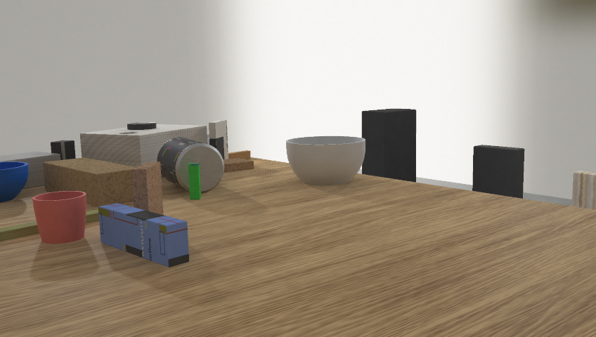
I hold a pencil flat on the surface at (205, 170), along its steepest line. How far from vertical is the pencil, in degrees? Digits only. 0
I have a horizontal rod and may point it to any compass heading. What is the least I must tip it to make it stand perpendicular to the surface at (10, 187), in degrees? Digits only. 26
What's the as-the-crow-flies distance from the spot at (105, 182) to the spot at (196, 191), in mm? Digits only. 121
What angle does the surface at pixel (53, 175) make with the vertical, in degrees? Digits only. 0
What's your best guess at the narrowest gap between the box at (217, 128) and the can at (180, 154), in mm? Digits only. 144
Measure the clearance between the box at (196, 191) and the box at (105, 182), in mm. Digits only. 67
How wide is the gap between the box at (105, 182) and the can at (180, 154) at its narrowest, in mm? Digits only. 47
